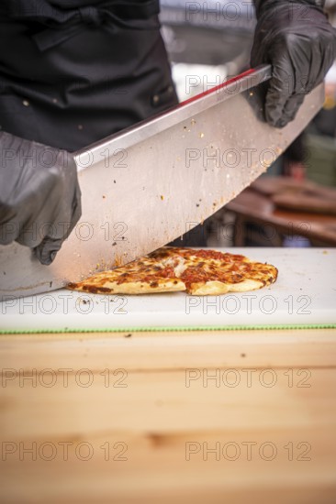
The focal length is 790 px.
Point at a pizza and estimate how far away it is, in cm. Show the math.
Location: (183, 274)
Opposite edges: (69, 285), (276, 270)
Apparent span = sqrt((276 - 69)^2 + (285 - 270)^2) = 208 px
True span ≈ 26.0 cm
Distance from the camera = focal length * true span / apparent span = 790 * 26.0 / 208 = 98.8 cm
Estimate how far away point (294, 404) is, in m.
0.914
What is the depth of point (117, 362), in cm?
88.8
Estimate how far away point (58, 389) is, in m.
0.883
